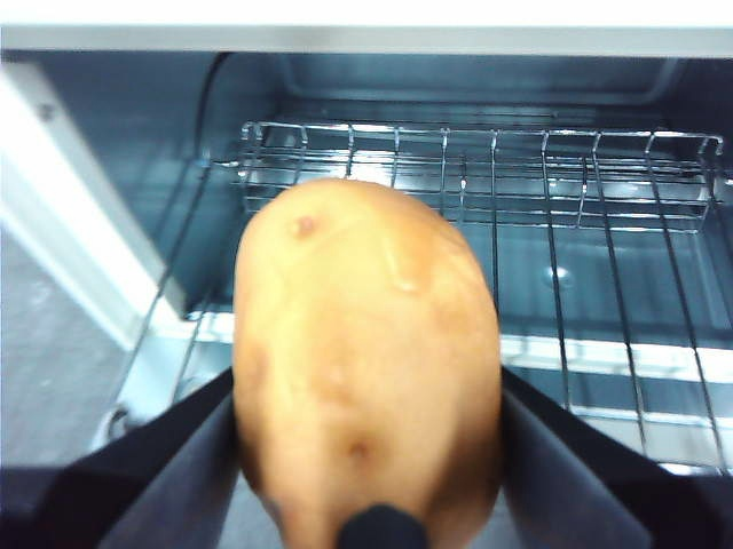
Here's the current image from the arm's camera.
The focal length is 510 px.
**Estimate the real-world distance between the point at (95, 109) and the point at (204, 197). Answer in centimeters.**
9.0 centimeters

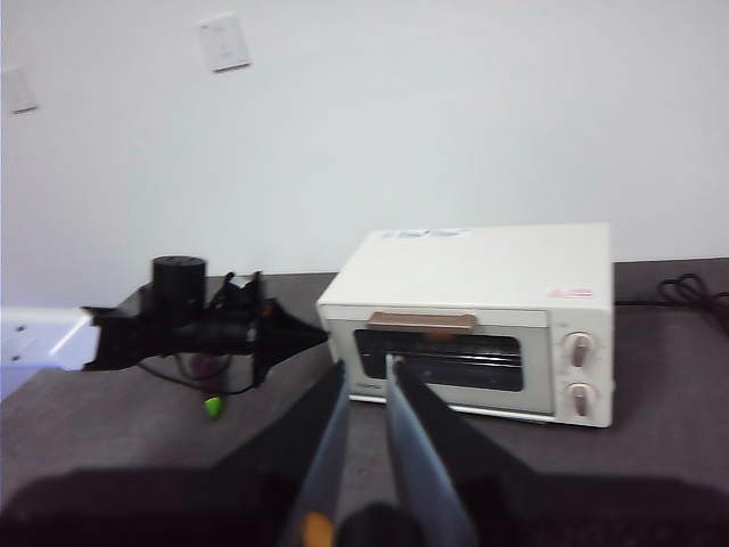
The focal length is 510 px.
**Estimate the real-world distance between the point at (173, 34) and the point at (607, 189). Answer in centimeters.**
85.7 centimeters

